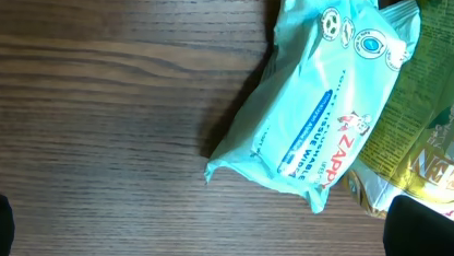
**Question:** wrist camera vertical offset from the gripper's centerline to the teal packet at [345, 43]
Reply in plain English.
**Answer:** 2.1 cm up in the tool frame.

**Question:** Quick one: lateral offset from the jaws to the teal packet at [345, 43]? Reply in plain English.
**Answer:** 7.0 cm to the right, approximately.

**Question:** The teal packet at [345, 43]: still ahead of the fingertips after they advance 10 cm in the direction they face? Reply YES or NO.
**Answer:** NO

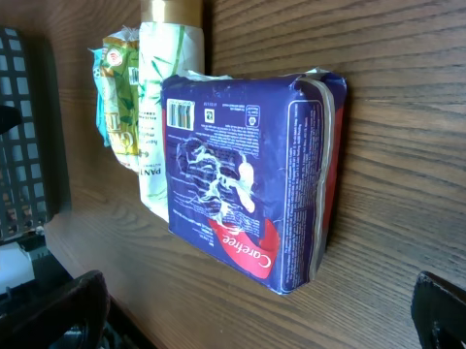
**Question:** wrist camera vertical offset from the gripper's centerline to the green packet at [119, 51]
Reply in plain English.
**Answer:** 5.4 cm up in the tool frame.

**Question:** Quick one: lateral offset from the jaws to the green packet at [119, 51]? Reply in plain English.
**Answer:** 12.1 cm to the left, approximately.

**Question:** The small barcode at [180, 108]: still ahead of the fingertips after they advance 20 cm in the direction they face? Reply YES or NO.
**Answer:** NO

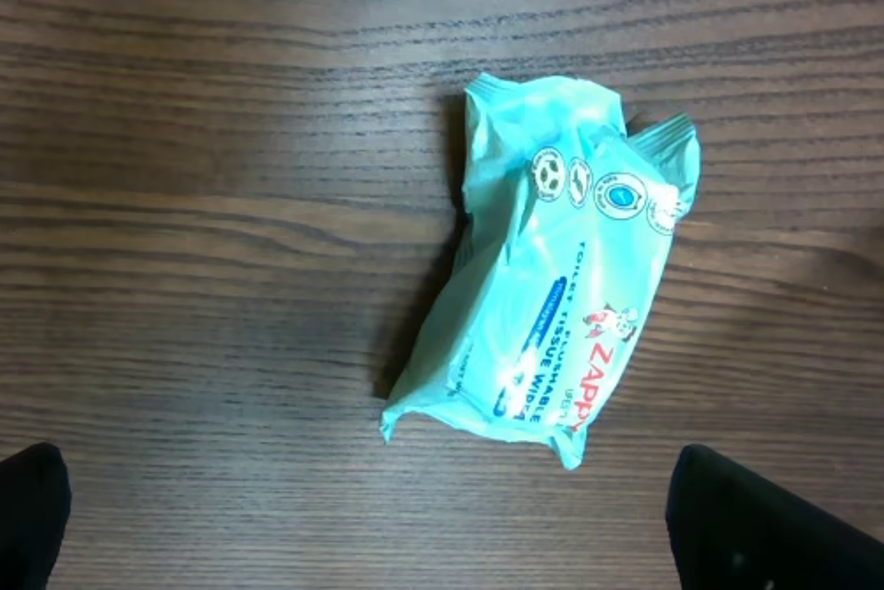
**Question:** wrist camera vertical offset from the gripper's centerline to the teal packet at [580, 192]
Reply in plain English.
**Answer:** 2.3 cm up in the tool frame.

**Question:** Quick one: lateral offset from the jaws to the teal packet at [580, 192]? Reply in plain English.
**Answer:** 6.2 cm to the right, approximately.

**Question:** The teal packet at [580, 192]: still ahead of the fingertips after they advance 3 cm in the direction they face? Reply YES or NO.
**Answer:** YES

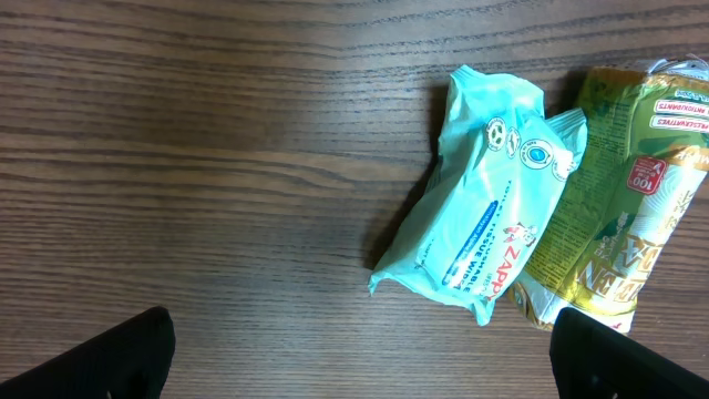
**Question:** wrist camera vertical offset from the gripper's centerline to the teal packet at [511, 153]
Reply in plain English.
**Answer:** 2.1 cm up in the tool frame.

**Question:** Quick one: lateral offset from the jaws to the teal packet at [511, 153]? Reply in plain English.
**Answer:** 7.0 cm to the right, approximately.

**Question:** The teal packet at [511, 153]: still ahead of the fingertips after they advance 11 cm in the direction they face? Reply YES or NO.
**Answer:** NO

